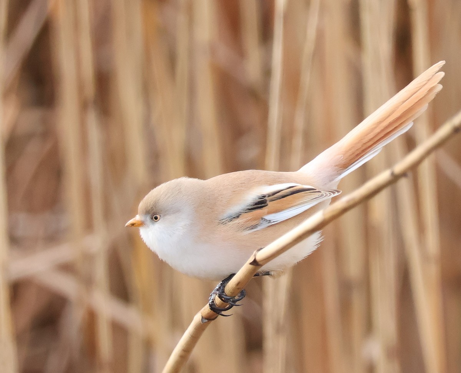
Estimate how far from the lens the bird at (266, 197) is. 33.3 cm
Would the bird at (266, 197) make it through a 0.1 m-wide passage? Yes
